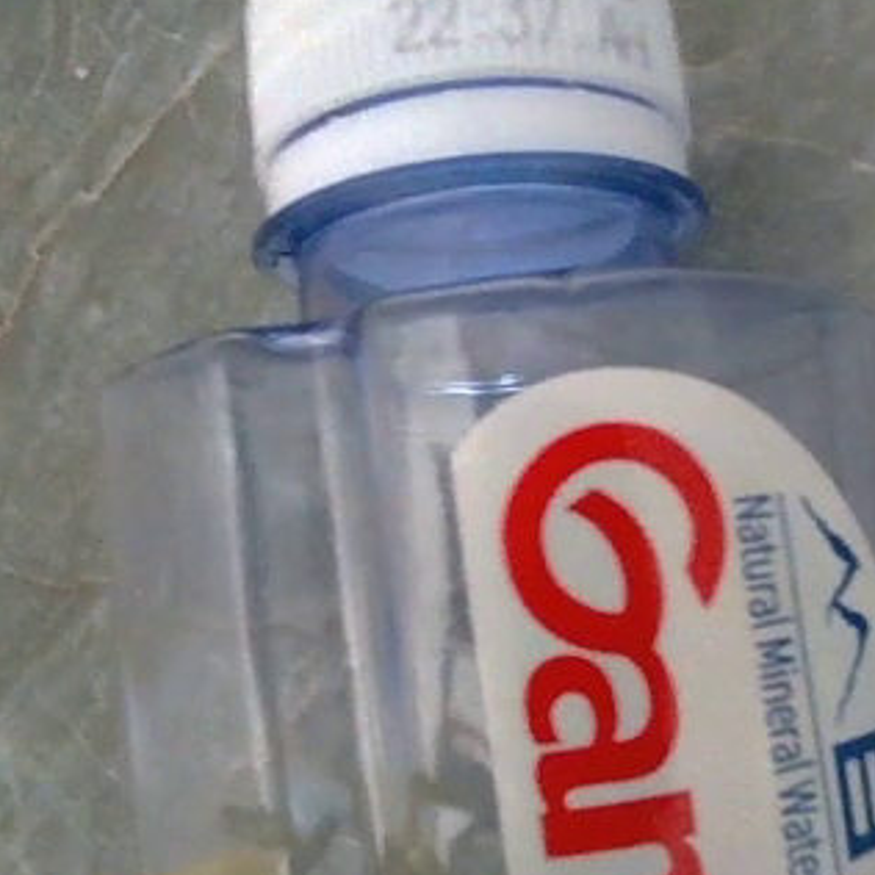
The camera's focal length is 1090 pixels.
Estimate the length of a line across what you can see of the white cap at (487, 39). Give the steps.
Physical span ≈ 3.1 cm
Edges: (249, 63), (670, 22)
Span in pixels = √((670 − 249)² + (63 − 22)²) = 423 px
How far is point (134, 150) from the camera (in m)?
0.137
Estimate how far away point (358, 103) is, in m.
0.071
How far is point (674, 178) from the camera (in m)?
0.077
